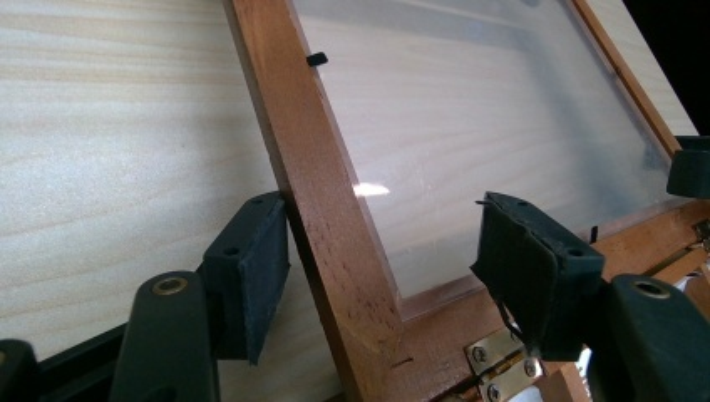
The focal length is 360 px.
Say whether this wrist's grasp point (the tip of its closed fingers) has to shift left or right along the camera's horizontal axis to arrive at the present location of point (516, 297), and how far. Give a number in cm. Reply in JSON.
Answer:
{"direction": "right", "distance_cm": 2.5}

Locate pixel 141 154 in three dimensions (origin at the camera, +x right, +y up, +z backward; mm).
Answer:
(-70, 15, -118)

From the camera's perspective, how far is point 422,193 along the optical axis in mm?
172

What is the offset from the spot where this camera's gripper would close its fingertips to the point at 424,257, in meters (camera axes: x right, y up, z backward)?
(0.021, -0.017, -0.046)

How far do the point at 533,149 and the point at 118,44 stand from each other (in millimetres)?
226

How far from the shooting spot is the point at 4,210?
0.097m

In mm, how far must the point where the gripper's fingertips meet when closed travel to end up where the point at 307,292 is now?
37

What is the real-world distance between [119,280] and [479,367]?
10.2cm

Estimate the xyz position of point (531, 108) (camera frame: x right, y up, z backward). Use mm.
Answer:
(123, 65, -252)

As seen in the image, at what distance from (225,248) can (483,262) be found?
0.062 m

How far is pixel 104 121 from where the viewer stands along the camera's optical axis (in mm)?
116

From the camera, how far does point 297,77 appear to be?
97 millimetres

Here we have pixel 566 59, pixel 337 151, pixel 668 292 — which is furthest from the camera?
pixel 566 59

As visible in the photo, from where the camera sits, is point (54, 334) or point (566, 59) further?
point (566, 59)

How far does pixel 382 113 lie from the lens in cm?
17.8

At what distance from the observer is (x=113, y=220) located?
108 millimetres

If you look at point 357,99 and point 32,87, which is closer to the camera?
point 32,87

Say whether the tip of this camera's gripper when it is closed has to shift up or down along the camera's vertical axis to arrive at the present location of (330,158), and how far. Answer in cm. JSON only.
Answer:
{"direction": "up", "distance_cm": 1.8}

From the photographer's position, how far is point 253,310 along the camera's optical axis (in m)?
0.070

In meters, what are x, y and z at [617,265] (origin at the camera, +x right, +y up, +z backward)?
(0.097, -0.024, -0.134)

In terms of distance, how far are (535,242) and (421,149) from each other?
114mm

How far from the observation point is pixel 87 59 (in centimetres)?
12.1

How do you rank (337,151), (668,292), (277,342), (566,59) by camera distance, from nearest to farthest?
(668,292), (337,151), (277,342), (566,59)

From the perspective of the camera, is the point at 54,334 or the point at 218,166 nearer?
the point at 54,334

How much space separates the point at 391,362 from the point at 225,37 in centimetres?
13.9

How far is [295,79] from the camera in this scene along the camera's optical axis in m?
0.096

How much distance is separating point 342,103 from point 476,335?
0.114m
